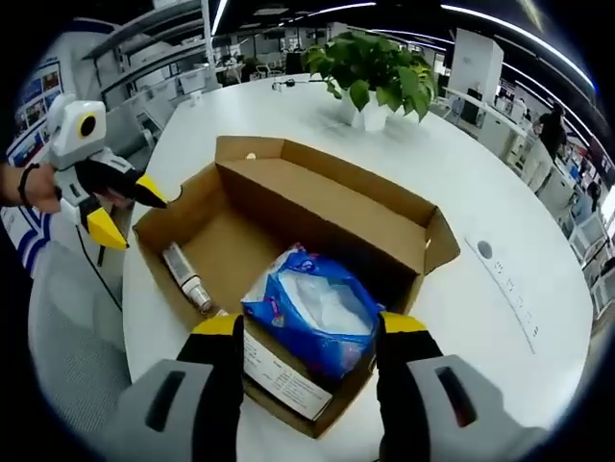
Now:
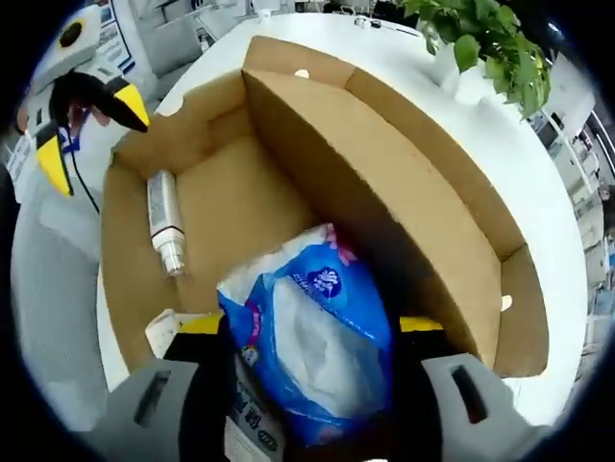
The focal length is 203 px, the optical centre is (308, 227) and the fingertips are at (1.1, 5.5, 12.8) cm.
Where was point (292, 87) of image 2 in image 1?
[252, 169]
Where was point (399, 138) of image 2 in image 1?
[319, 177]
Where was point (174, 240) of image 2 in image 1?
[200, 283]
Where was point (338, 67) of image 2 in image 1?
[274, 144]
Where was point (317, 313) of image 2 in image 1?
[309, 280]
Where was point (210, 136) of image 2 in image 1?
[202, 211]
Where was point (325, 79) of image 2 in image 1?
[267, 155]
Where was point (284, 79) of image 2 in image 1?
[243, 163]
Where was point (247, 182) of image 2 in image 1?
[237, 236]
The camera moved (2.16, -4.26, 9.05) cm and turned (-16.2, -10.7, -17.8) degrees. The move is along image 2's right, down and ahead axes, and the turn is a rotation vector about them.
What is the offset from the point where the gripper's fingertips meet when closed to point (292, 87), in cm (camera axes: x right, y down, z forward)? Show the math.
Match in image 1: (252, 169)
Lens distortion: significant, but it mostly cancels in the depth
With the camera's turn undone = (252, 169) rotated by (16.2, 10.7, 17.8) degrees = (318, 92)
Disparity in x = 318 - 292 = 26 px
Pixels from centre = 318 - 308 = 10 px
Depth = (focal length * move right - pixels from centre * move ahead) / disparity = (203 * 2.16 - 10 * 9.05) / 26 = (438.48 - 90.5) / 26 = 347.98 / 26 = 13.4 cm
Right of the camera ≈ -1.2 cm
Down from the camera ≈ -11.2 cm
From the fingertips = (right, down, depth) - fingertips = (-1.2, -11.2, 13.4) - (1.1, 5.5, 12.8) = (-2.3, -16.7, 0.6) cm
Would the fingertips close on that exact spot? no
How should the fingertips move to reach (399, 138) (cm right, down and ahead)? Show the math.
Match in image 1: (319, 177)
Lens distortion: too large to triangulate
Estimated depth ≈ 17.5 cm
Right of the camera ≈ 9.2 cm
Down from the camera ≈ -9.0 cm
From the fingertips = (right, down, depth) - fingertips = (9.2, -9.0, 17.5) - (1.1, 5.5, 12.8) = (8.1, -14.5, 4.7) cm
Would the fingertips close on that exact spot? no
